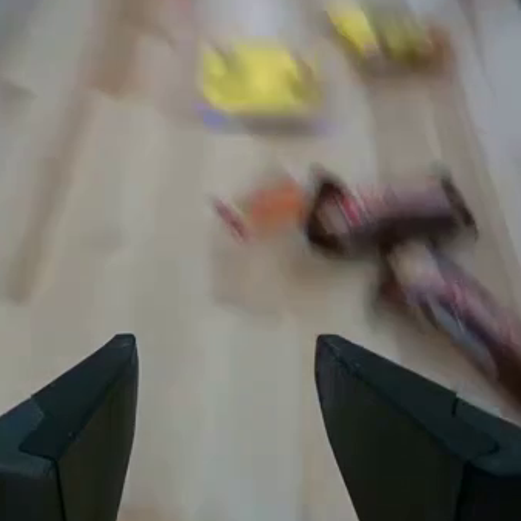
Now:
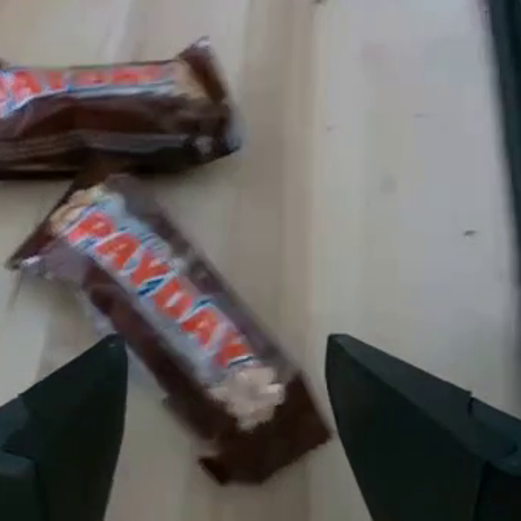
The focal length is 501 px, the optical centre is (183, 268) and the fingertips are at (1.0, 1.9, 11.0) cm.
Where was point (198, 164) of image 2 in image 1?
[456, 236]
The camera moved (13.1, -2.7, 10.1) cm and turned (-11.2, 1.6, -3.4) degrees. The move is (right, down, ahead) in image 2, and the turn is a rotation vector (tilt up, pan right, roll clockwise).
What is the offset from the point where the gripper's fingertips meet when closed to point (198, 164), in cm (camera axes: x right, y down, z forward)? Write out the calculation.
Same point in image 1: (456, 236)
Lens distortion: small
Corrected for the turn = (456, 236) rotated by (11.2, -1.6, 3.4) degrees = (450, 153)
Shift in x = 450 - 198 = 252 px
Pixels from centre = 450 - 183 = 267 px
Depth = (focal length · move right - pixels from centre · move ahead) / shift = (501 · 13.1 - 267 · 10.1) / 252 = (6563.1 - 2696.7) / 252 = 3866.4 / 252 = 15.3 cm
Right of the camera = (x - centre x) · depth / focal length = (198 - 183) · 15.3 / 501 = 0.5 cm
Down from the camera = (y - centre y) · depth / focal length = (164 - 268) · 15.3 / 501 = -3.2 cm
Offset = (right, down, depth) - fingertips = (0.5, -3.2, 15.3) - (1.0, 1.9, 11.0) = (-0.5, -5.1, 4.3) cm
If I closed now, would that point be between the fingertips? no
